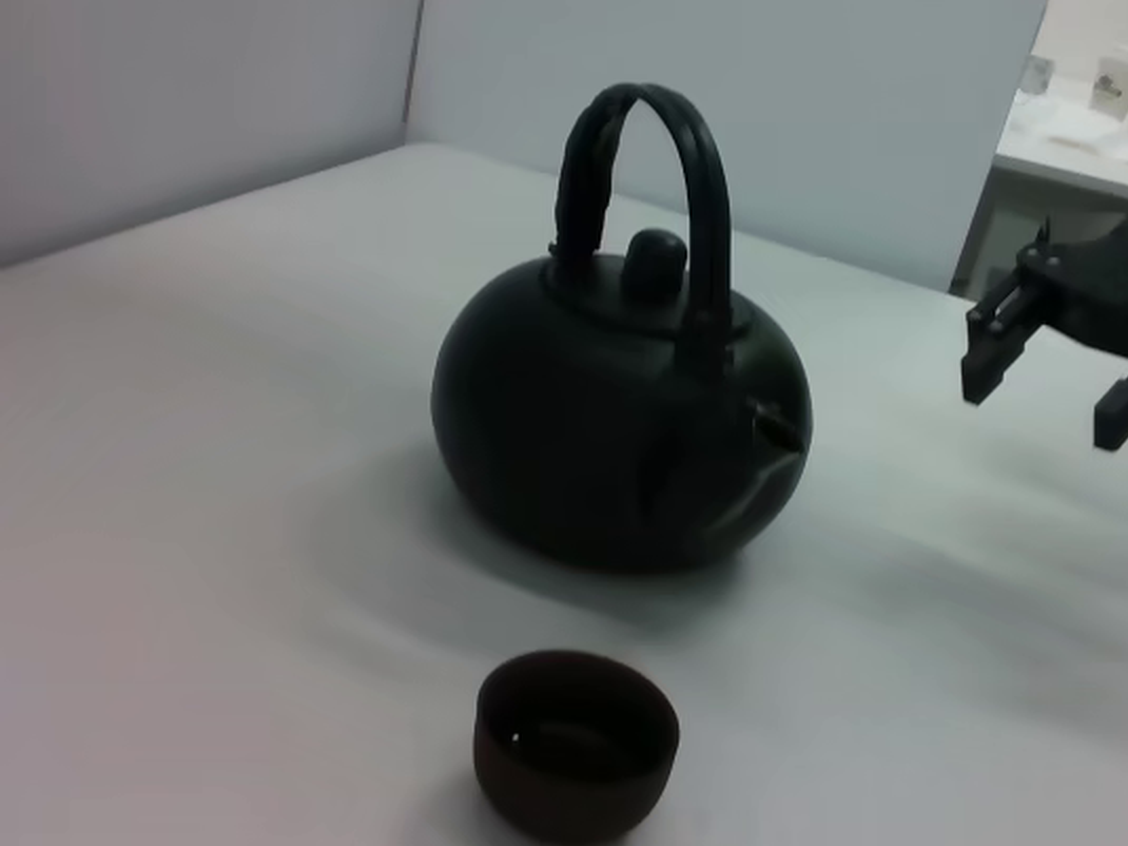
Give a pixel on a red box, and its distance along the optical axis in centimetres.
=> The camera can't see the red box from here.
Locate a teapot with one point.
=> (x=623, y=410)
